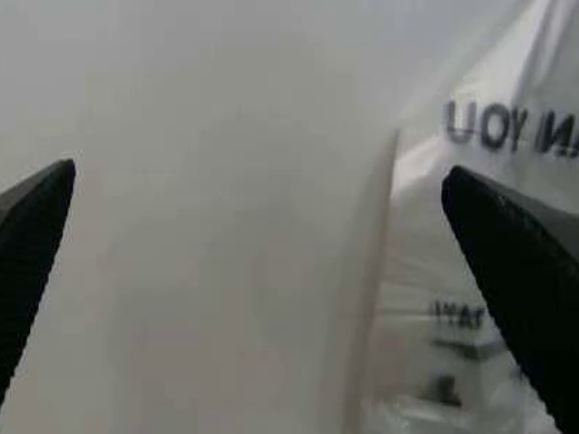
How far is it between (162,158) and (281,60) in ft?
0.442

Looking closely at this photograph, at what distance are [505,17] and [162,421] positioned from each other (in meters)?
0.474

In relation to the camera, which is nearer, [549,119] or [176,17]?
[176,17]

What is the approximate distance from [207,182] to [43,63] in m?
0.176

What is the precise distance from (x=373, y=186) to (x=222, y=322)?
19.1 cm

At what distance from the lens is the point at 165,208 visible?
456 millimetres

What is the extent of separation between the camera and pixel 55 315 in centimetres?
46.1

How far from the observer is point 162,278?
0.475 metres

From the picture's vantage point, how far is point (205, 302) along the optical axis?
0.493 meters

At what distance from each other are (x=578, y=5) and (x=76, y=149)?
19.13 inches

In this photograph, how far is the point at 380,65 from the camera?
0.463 m

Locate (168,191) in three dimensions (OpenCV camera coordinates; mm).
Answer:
(-121, -19, 452)

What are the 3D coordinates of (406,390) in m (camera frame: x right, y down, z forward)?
(0.116, 0.131, 0.505)

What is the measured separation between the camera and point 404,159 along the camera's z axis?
0.466 meters

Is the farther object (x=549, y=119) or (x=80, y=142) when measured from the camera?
(x=549, y=119)

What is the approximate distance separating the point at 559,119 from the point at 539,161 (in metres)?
0.037

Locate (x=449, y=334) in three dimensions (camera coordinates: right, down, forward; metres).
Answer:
(0.154, 0.085, 0.490)

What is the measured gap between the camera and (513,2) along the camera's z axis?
47.2 centimetres

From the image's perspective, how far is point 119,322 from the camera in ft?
1.571

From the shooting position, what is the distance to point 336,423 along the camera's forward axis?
0.564 m

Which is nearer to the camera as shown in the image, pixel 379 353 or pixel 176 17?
pixel 176 17
